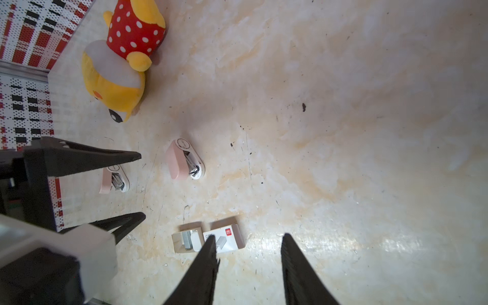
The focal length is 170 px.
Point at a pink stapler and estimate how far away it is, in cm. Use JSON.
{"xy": [185, 164], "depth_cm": 24.8}
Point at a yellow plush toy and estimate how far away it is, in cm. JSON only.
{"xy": [116, 60], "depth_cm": 27.2}
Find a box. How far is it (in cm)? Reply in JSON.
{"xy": [229, 242], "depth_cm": 22.7}
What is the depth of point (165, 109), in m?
0.307
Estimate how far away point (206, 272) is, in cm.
7.0
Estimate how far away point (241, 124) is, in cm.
23.1
